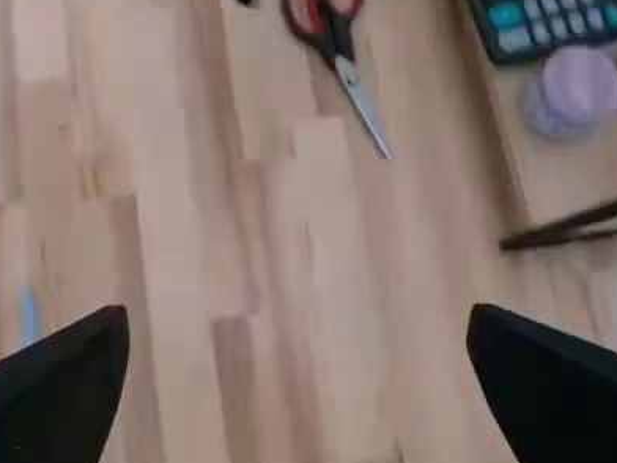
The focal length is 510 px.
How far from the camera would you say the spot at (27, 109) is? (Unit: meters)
0.398
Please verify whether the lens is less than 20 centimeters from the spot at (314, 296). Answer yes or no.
no
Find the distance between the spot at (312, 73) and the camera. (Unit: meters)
0.444
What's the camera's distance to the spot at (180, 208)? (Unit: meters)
0.400
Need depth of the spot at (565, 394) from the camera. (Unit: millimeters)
83
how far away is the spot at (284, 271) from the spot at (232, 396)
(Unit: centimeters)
10.2
